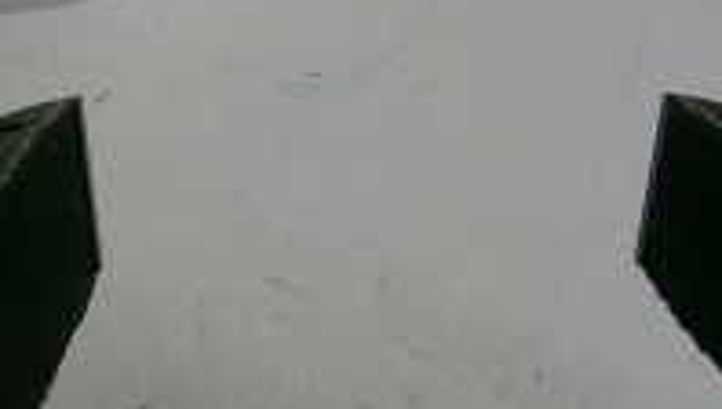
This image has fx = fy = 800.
### Does point (260, 129) appear closer to the camera than point (100, 337) in this picture?
A: Yes
B: No
B: No

### What distance is there between point (56, 209) and point (588, 220)?
A: 9.0 cm
B: 15.3 cm
B: 15.3 cm

### Of the two, point (588, 220) and point (56, 209), which one is farther back?
A: point (56, 209)
B: point (588, 220)
B: point (588, 220)

### Tell me the distance from the camera to point (464, 345).
A: 18.5 cm
B: 8.9 cm
A: 18.5 cm

### Is point (289, 166) in excess of 50 cm from the lens?
A: No
B: Yes
A: No

### Estimate how far point (133, 275) lies from point (100, 337) in the physical scene. I need it in cm.
1.8 cm

### how far between point (260, 129) and point (289, 166)
I need it in cm.
1.6 cm

